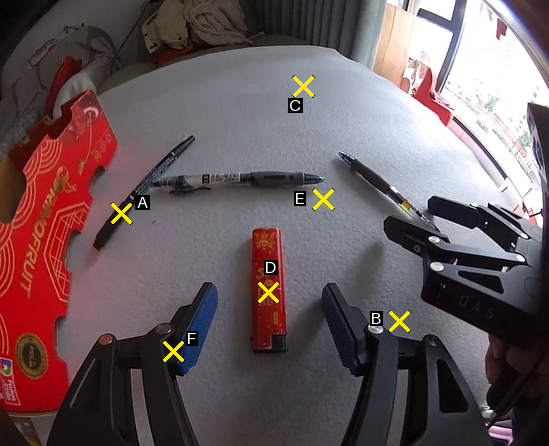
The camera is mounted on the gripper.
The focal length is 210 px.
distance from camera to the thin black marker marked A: 13.9 centimeters
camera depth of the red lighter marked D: 11.5 centimeters
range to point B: 11.3 centimeters
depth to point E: 15.7 centimeters
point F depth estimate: 6.4 centimeters
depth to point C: 25.9 centimeters
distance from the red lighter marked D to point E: 8.4 centimeters
